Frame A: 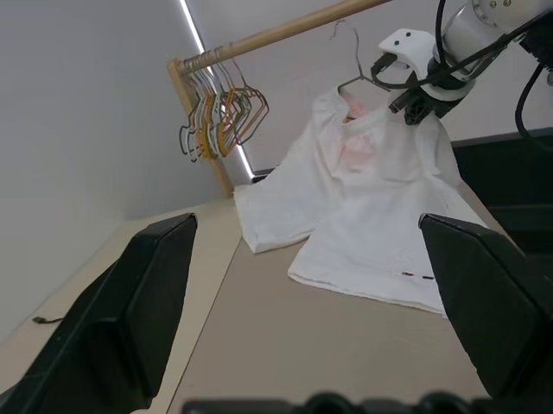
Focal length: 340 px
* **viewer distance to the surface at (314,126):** 0.569 m
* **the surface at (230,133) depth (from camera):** 0.688 m
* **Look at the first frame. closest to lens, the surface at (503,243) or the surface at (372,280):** the surface at (503,243)
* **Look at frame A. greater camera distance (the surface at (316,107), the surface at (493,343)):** the surface at (316,107)
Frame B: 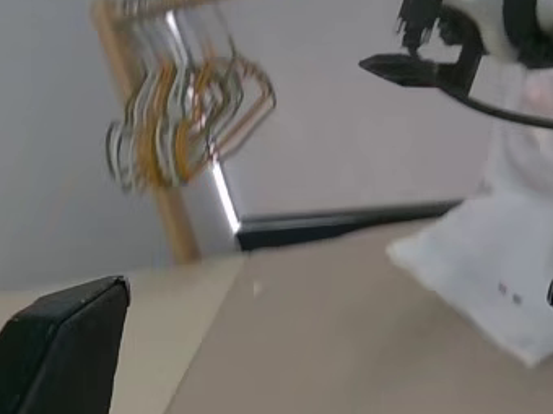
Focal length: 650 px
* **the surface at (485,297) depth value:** 0.524 m
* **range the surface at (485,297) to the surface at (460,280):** 0.032 m
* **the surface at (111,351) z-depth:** 0.094 m
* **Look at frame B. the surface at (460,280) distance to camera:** 0.551 m
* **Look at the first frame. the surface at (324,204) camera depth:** 0.566 m
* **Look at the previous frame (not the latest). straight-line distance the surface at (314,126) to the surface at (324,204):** 0.132 m
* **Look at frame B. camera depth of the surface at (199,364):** 0.557 m
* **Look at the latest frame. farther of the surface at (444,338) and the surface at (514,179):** the surface at (514,179)
